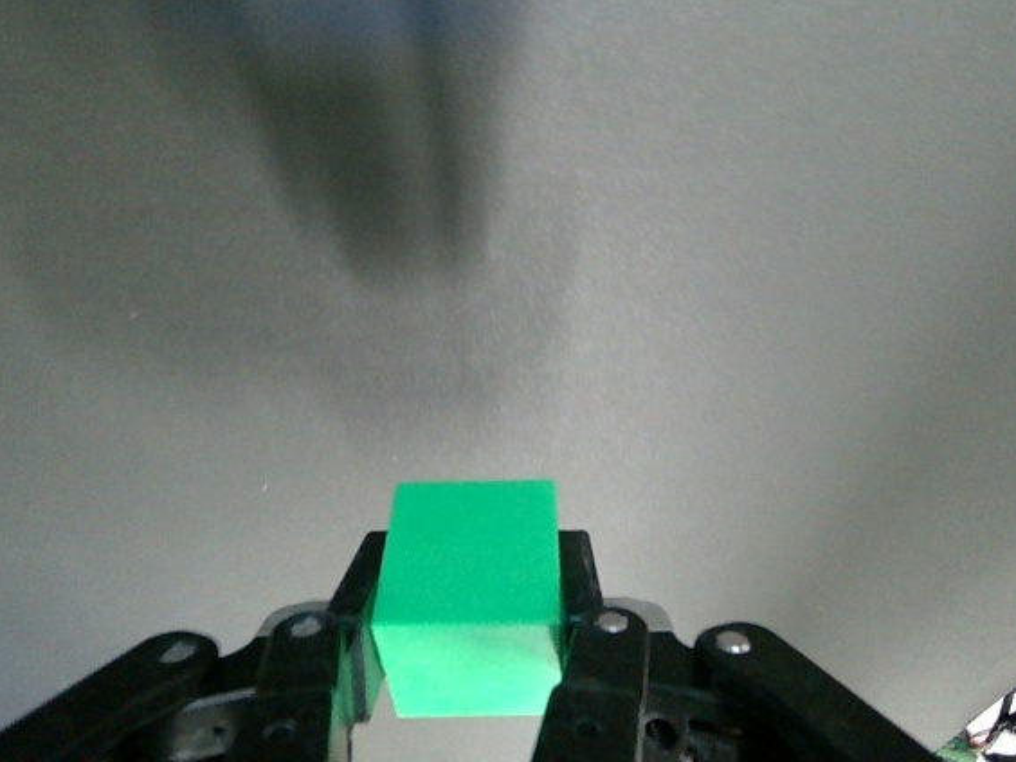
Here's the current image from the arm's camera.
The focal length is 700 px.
[request] Would you mind estimating how wide the green cube is?
1. 1 cm 2. 2 cm 3. 3 cm
[reply] 3. 3 cm
